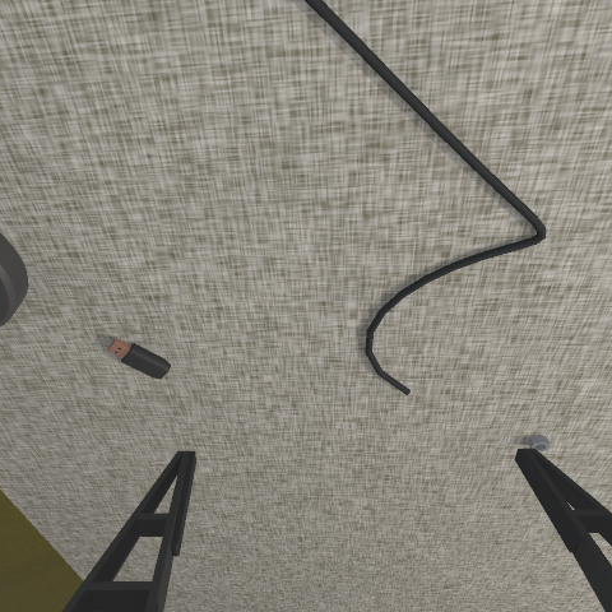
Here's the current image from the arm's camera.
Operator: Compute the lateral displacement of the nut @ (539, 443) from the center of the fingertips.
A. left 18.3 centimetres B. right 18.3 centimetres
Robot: B
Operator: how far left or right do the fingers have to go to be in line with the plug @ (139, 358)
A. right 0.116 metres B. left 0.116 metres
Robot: B
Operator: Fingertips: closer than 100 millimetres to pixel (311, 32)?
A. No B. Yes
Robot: A
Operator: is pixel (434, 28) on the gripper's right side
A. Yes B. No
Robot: A
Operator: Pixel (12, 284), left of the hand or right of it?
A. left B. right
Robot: A
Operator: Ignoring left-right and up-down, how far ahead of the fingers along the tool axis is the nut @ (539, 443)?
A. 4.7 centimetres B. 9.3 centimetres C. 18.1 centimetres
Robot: C
